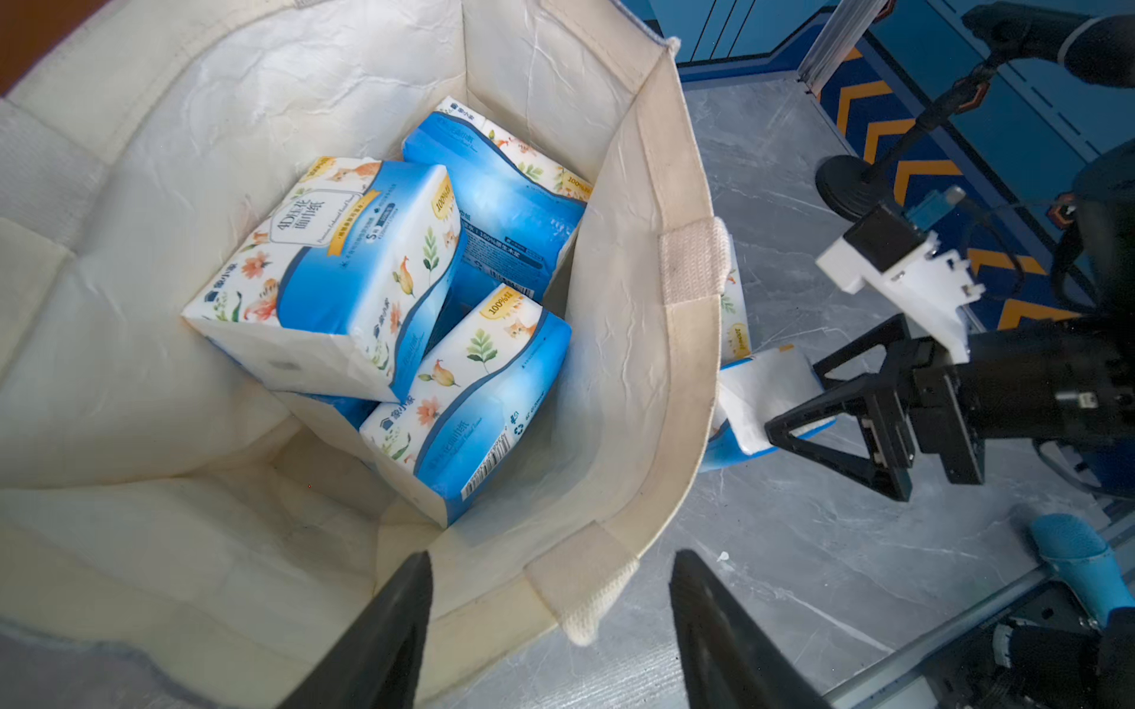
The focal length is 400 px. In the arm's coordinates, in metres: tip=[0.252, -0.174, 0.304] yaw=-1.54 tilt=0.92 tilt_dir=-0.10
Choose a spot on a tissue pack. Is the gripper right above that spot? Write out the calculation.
Tissue pack: at (321, 303)
Spot straight below the gripper: (527, 562)
Gap right in the image: about -0.100 m
Gap up in the image: about 0.101 m
Image right, in the arm's axes = (cos(yaw), sin(yaw)) = (cos(-1.54), sin(-1.54)) = (0.031, -1.000)
Image up, in the arm's axes = (-sin(yaw), cos(yaw)) = (1.000, 0.031)
Move = gap right * image right + gap up * image up = -0.100 * (0.031, -1.000) + 0.101 * (1.000, 0.031) = (0.098, 0.103) m
Target = tip + move = (0.252, -0.174) + (0.098, 0.103) = (0.350, -0.071) m
Length of the move = sqrt(0.098^2 + 0.103^2) = 0.142 m
Lined up (within 0.02 m)? 0.142 >= 0.02, so no
